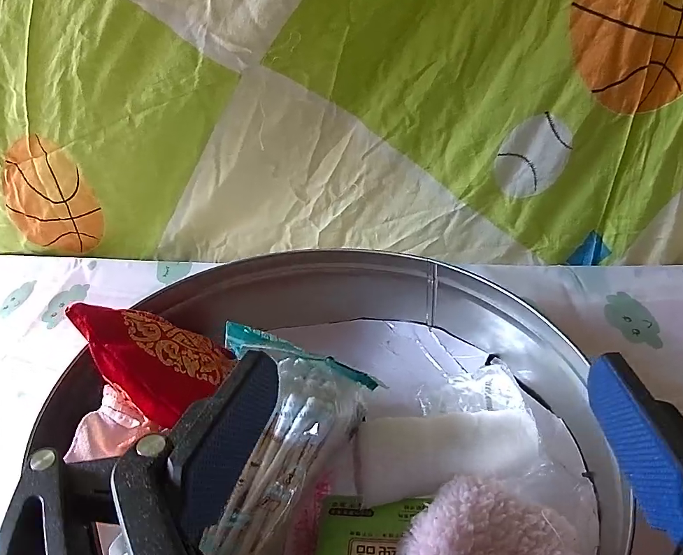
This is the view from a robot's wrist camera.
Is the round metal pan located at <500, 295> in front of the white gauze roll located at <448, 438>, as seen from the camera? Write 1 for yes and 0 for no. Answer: 0
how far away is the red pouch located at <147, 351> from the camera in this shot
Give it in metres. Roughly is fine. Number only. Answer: 0.17
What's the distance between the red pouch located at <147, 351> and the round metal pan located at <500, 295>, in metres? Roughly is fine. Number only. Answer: 0.18
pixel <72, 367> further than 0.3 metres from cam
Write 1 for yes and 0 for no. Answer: 0
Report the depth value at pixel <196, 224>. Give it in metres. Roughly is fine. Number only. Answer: 0.38
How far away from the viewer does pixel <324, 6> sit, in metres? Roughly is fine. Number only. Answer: 0.25
